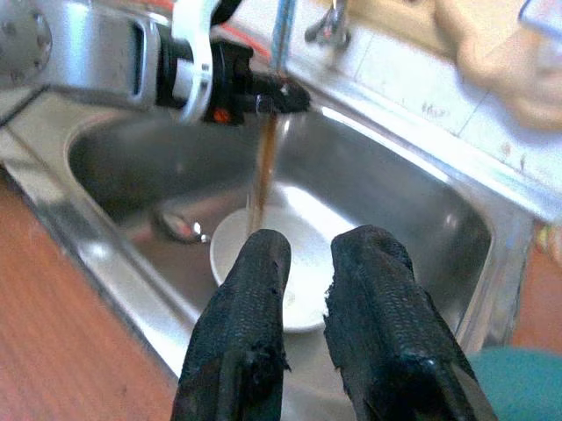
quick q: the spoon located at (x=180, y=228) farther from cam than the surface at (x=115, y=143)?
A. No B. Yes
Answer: B
